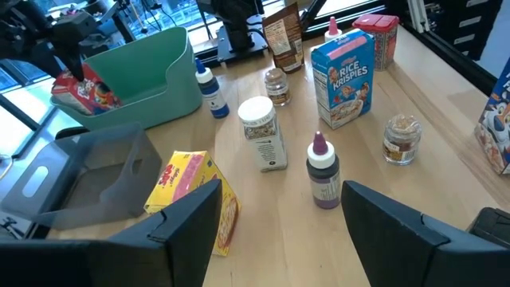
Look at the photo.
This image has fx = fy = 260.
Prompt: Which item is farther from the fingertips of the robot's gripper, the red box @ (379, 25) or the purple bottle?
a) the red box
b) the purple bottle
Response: a

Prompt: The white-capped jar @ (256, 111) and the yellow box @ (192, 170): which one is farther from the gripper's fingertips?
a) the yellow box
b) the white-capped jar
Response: b

